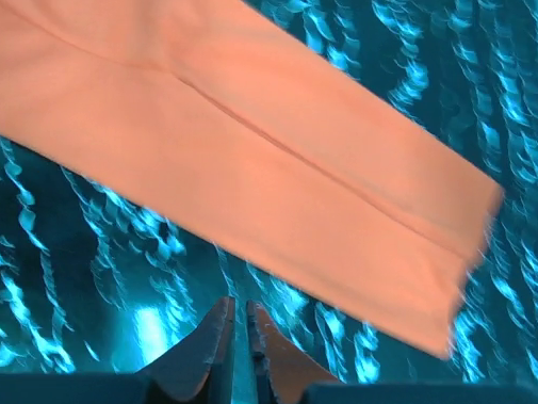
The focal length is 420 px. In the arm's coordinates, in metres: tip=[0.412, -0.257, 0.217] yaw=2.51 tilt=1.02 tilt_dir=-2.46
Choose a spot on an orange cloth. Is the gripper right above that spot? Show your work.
Orange cloth: pixel (185, 103)
Going straight down, the gripper lands at: (145, 305)
Gap right in the picture ≈ 0.025 m
Gap up in the picture ≈ 0.169 m
Picture right, in the arm's axes = (cos(yaw), sin(yaw)) = (cos(2.51), sin(2.51)) = (-0.807, 0.590)
Picture up, in the arm's axes = (-sin(yaw), cos(yaw)) = (-0.590, -0.807)
Move = gap right × picture right + gap up × picture up = 0.025 × (-0.807, 0.590) + 0.169 × (-0.590, -0.807) = (-0.120, -0.122) m
New position = tip + move = (0.412, -0.257) + (-0.120, -0.122) = (0.292, -0.379) m
Length of the move = √((-0.120)² + (-0.122)²) = 0.171 m
Lined up (within 0.02 m)? 0.171 ≥ 0.02, so no
